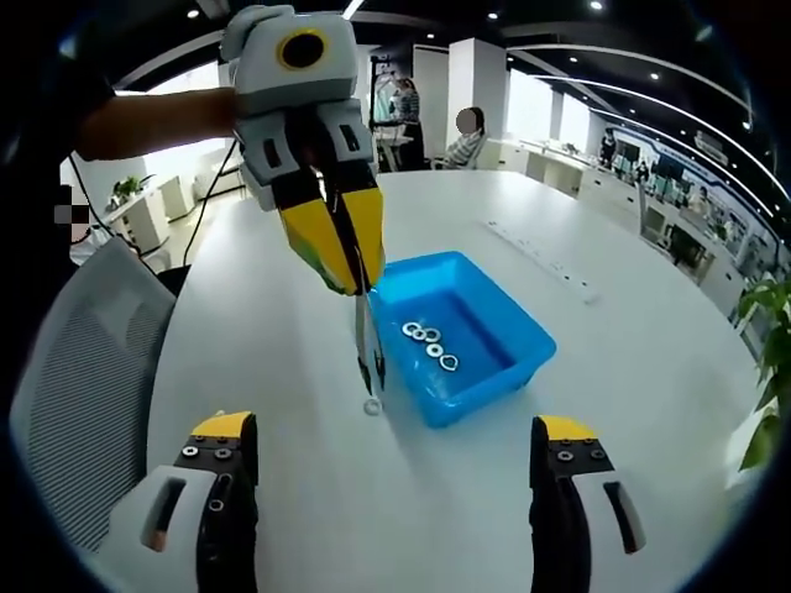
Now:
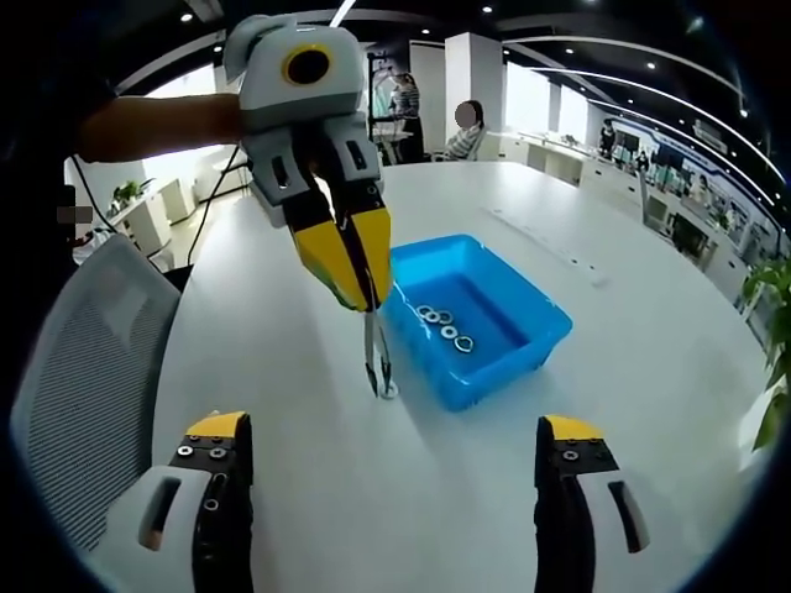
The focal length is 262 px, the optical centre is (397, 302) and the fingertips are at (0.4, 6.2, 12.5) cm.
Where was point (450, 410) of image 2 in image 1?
[432, 427]
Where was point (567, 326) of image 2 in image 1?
[552, 349]
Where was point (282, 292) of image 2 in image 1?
[274, 298]
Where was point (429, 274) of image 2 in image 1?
[418, 291]
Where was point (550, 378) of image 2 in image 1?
[533, 398]
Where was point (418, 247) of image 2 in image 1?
[409, 264]
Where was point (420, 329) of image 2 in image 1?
[406, 346]
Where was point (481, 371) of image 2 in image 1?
[464, 391]
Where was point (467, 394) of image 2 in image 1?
[448, 414]
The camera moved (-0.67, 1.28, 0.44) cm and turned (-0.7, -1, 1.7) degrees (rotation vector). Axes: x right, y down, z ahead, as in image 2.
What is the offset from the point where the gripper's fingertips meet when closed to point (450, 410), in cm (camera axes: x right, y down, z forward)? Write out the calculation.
Same point in image 1: (432, 427)
Lens distortion: too large to triangulate
Depth ≈ 18.6 cm
Right of the camera ≈ 4.1 cm
Down from the camera ≈ 8.4 cm
Offset = (right, down, depth) − fingertips = (4.1, 8.4, 18.6) − (0.4, 6.2, 12.5) = (3.7, 2.2, 6.1) cm
If I closed now, would that point be between the fingertips? no
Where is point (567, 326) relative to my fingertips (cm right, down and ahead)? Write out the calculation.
Same point in image 1: (552, 349)
Lens distortion: too large to triangulate
Depth ≈ 17.8 cm
Right of the camera ≈ 13.7 cm
Down from the camera ≈ 2.0 cm
Offset = (right, down, depth) − fingertips = (13.7, 2.0, 17.8) − (0.4, 6.2, 12.5) = (13.3, -4.2, 5.3) cm
If I closed now, would that point be between the fingertips? no
